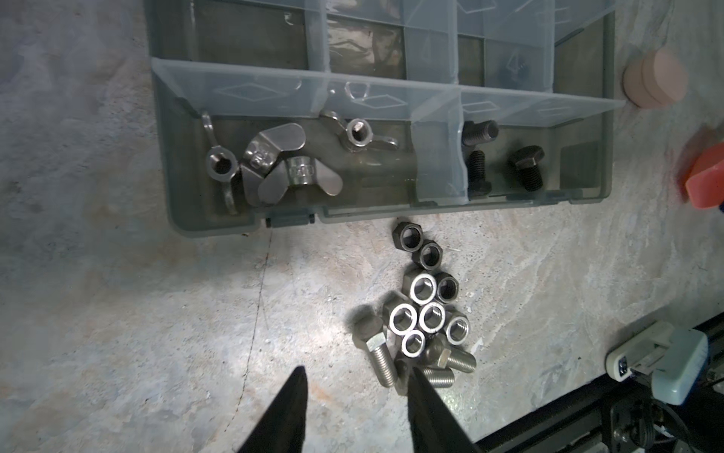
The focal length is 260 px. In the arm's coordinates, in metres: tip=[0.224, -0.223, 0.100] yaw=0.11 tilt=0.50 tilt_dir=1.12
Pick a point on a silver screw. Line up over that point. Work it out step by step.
Silver screw: at (368, 337)
Going straight down, the gripper lands at: (317, 301)
Gap right in the image ~ 0.031 m
Gap up in the image ~ -0.021 m
Image right, in the arm's axes = (cos(yaw), sin(yaw)) = (cos(0.11), sin(0.11)) = (0.994, 0.110)
Image up, in the arm's axes = (-sin(yaw), cos(yaw)) = (-0.110, 0.994)
Move = gap right * image right + gap up * image up = 0.031 * (0.994, 0.110) + (-0.021) * (-0.110, 0.994) = (0.033, -0.017) m
Target = tip + move = (0.224, -0.223) + (0.033, -0.017) = (0.257, -0.240) m
Length of the move = sqrt(0.033**2 + (-0.017)**2) = 0.037 m
Lined up before the move (within 0.02 m)? 0.037 >= 0.02, so no
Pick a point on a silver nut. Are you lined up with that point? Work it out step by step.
Silver nut: at (418, 282)
Going straight down, the gripper lands at: (317, 301)
Gap right in the image ~ 0.079 m
Gap up in the image ~ 0.009 m
Image right, in the arm's axes = (cos(yaw), sin(yaw)) = (cos(0.11), sin(0.11)) = (0.994, 0.110)
Image up, in the arm's axes = (-sin(yaw), cos(yaw)) = (-0.110, 0.994)
Move = gap right * image right + gap up * image up = 0.079 * (0.994, 0.110) + 0.009 * (-0.110, 0.994) = (0.078, 0.018) m
Target = tip + move = (0.224, -0.223) + (0.078, 0.018) = (0.302, -0.205) m
Length of the move = sqrt(0.078**2 + 0.018**2) = 0.080 m
Lined up (within 0.02 m)? 0.080 >= 0.02, so no
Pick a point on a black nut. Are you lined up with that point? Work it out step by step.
Black nut: at (408, 231)
Going straight down, the gripper lands at: (317, 301)
Gap right in the image ~ 0.072 m
Gap up in the image ~ 0.046 m
Image right, in the arm's axes = (cos(yaw), sin(yaw)) = (cos(0.11), sin(0.11)) = (0.994, 0.110)
Image up, in the arm's axes = (-sin(yaw), cos(yaw)) = (-0.110, 0.994)
Move = gap right * image right + gap up * image up = 0.072 * (0.994, 0.110) + 0.046 * (-0.110, 0.994) = (0.067, 0.054) m
Target = tip + move = (0.224, -0.223) + (0.067, 0.054) = (0.291, -0.169) m
Length of the move = sqrt(0.067**2 + 0.054**2) = 0.086 m
Lined up (within 0.02 m)? 0.086 >= 0.02, so no
